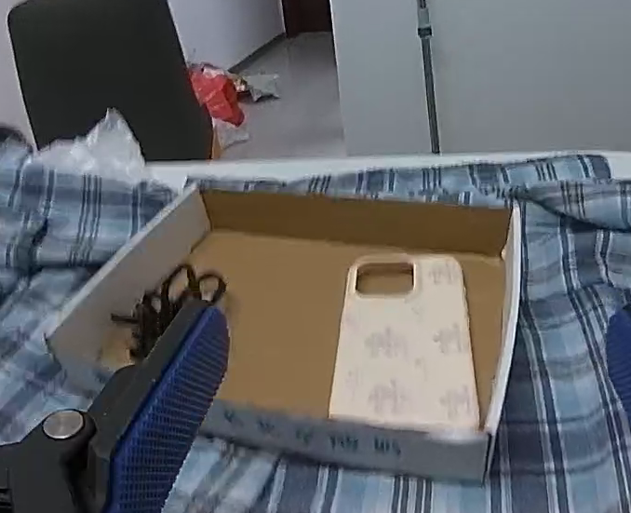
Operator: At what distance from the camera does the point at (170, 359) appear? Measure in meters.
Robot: About 0.10 m.
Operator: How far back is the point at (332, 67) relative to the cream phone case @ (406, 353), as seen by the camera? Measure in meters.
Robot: About 3.07 m.
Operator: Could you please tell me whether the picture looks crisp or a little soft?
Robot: A little soft and blurry.
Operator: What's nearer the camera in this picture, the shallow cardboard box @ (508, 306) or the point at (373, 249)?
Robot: The shallow cardboard box @ (508, 306).
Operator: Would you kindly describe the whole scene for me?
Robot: An open, shallow cardboard box sits on a blue plaid cloth, holding a cream phone case and a bundled black cord. Parts of a black and blue gripper reach in from the edges. Behind the table are a dark chair back, a pale wall and some red and clear plastic on the floor.
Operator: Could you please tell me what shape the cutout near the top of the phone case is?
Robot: The cutout is roughly rectangular with rounded corners.
